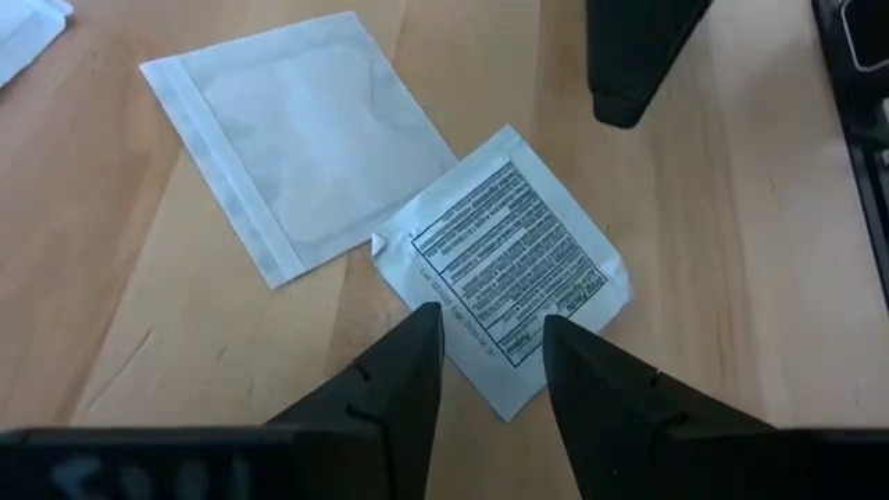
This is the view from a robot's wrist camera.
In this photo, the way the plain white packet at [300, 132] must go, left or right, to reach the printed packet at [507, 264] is right.
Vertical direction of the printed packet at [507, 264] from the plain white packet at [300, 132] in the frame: down
